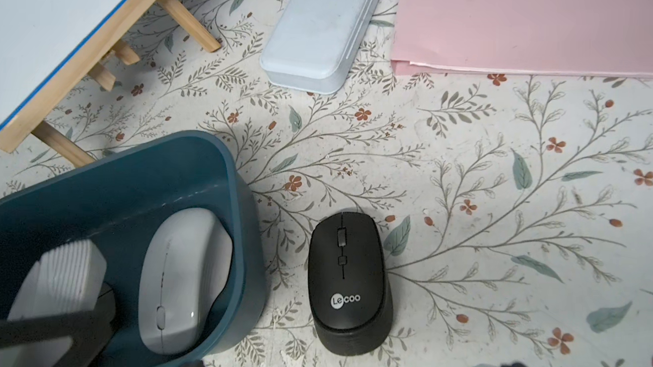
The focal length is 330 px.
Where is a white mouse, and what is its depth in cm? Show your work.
Position in the image: (185, 271)
Opposite edges: (142, 268), (219, 293)
Apparent size = √((219 − 142)² + (293 − 268)²) = 81 px
True size ≈ 6.1 cm
Depth = focal length × true size ÷ apparent size = 330 × 6.1 ÷ 81 = 24.9 cm
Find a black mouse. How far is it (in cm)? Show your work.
Position in the image: (350, 293)
Opposite edges: (308, 291), (386, 276)
Apparent size = √((386 − 308)² + (291 − 276)²) = 79 px
True size ≈ 5.7 cm
Depth = focal length × true size ÷ apparent size = 330 × 5.7 ÷ 79 = 23.8 cm
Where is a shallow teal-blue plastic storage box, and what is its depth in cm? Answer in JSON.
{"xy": [108, 201], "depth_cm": 30.5}
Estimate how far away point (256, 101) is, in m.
0.36
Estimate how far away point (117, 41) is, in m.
0.31
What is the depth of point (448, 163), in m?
0.29
